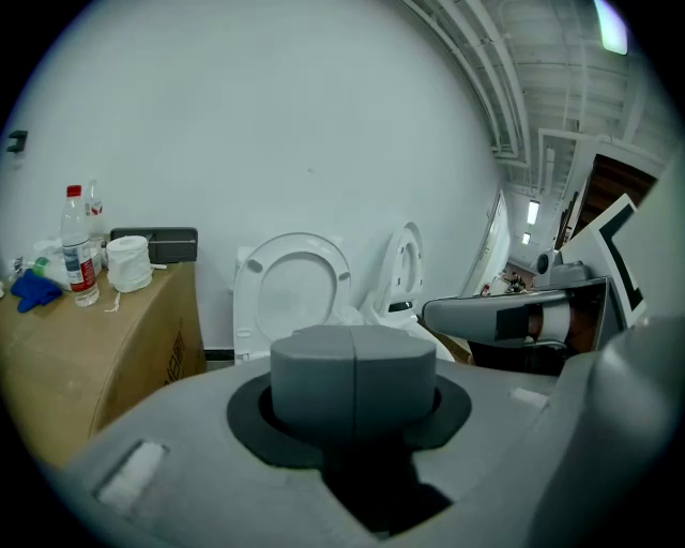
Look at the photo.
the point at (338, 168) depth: 659 mm
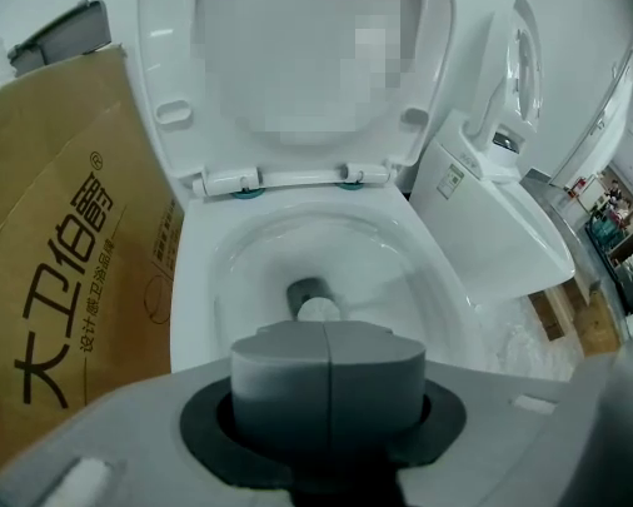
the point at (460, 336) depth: 183 mm
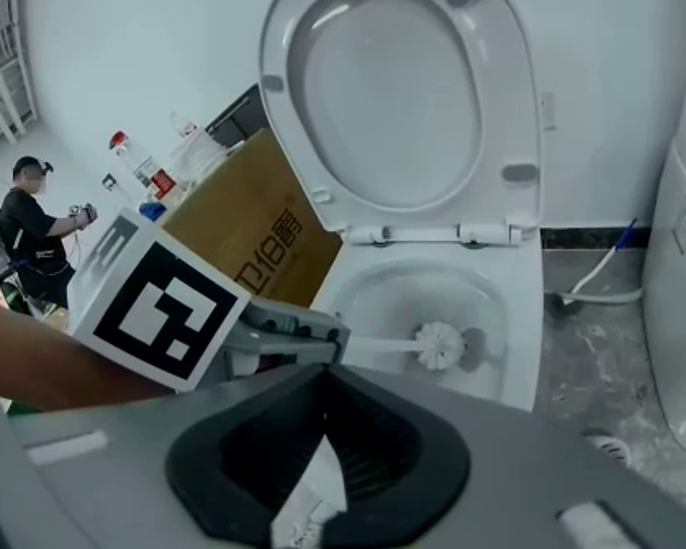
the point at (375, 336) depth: 493 mm
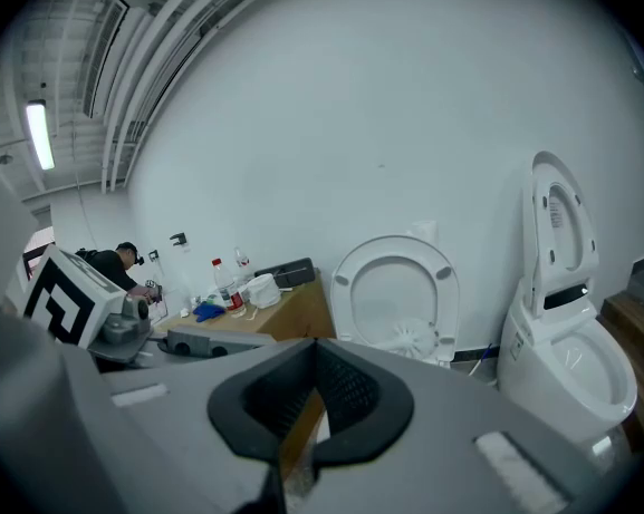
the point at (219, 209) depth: 1000 mm
